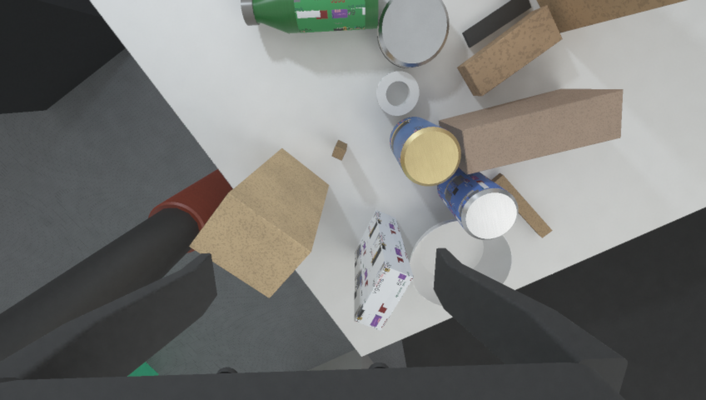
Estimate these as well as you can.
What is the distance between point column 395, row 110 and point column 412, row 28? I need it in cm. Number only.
10

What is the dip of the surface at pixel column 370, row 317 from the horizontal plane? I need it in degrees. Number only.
0

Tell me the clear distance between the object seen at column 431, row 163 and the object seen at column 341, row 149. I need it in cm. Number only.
6

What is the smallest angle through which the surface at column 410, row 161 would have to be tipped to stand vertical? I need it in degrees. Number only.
90

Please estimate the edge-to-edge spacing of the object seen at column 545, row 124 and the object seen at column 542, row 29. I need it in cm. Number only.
2

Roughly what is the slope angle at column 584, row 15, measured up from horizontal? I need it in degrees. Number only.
90

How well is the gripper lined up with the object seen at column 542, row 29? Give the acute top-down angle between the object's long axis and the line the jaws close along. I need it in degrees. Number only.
36

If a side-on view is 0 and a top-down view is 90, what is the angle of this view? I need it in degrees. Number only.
69

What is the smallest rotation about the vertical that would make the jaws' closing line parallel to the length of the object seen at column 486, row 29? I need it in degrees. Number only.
32

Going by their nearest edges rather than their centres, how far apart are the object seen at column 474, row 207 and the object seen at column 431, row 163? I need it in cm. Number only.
4

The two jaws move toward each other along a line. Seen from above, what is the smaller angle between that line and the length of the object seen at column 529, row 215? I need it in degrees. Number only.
45

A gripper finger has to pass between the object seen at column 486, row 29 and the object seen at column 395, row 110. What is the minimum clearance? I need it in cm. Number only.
8

